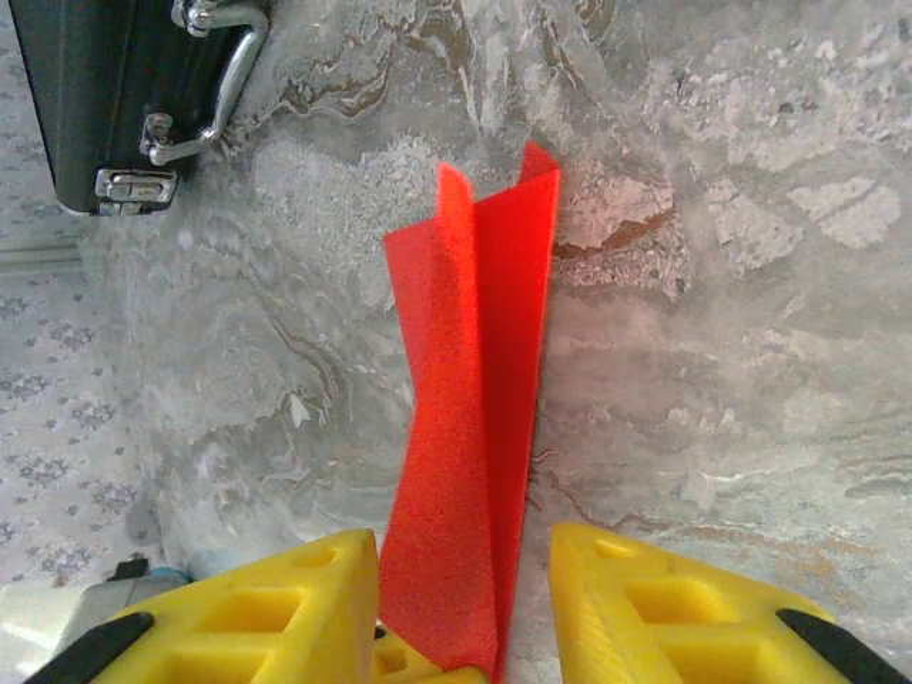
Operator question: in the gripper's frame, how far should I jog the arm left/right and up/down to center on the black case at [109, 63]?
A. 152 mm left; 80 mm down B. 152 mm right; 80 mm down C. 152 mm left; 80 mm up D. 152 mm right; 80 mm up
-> C
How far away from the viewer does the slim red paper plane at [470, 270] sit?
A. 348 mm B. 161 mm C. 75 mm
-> B
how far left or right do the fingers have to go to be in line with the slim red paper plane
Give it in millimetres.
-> 3 mm right
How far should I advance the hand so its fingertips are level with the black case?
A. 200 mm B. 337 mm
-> A
